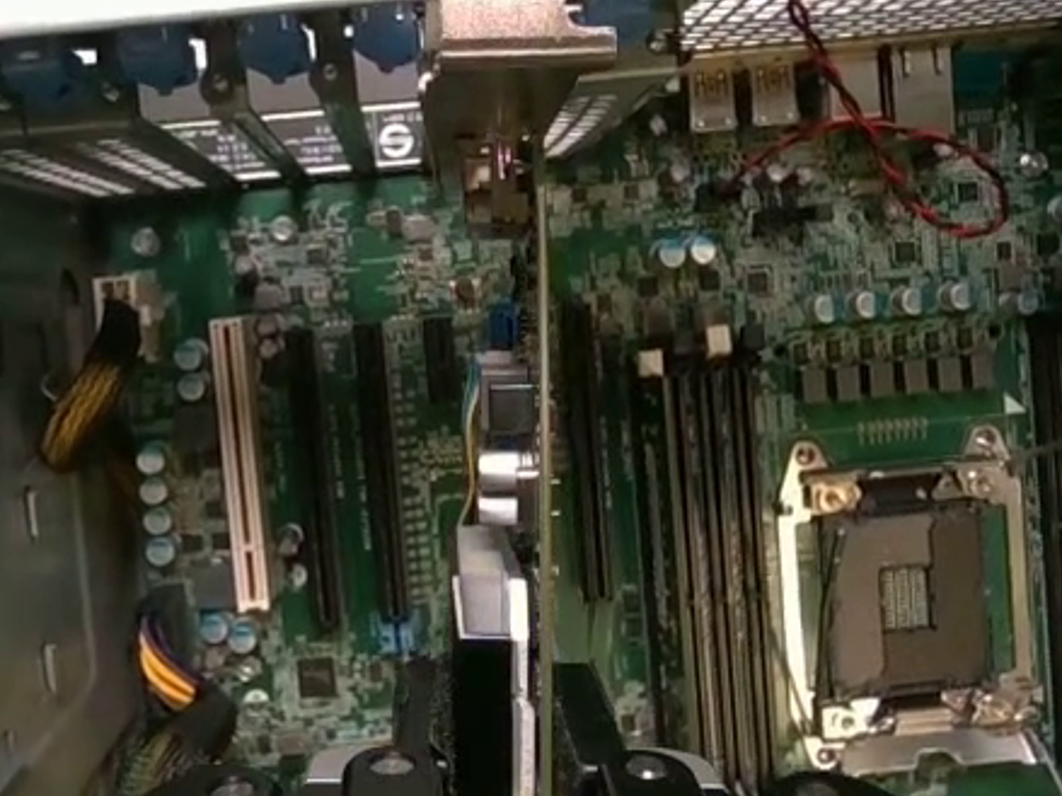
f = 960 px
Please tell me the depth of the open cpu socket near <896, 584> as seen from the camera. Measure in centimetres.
From the lens, the open cpu socket near <896, 584> is about 29.0 cm away.
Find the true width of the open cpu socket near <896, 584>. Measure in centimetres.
Edge to edge, the open cpu socket near <896, 584> spans 7.7 cm.
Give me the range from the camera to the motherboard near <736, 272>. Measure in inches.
Looking through the camera, the motherboard near <736, 272> is about 11.3 in away.
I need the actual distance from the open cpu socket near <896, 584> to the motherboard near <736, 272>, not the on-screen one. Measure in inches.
The open cpu socket near <896, 584> and the motherboard near <736, 272> are 4.2 in apart.
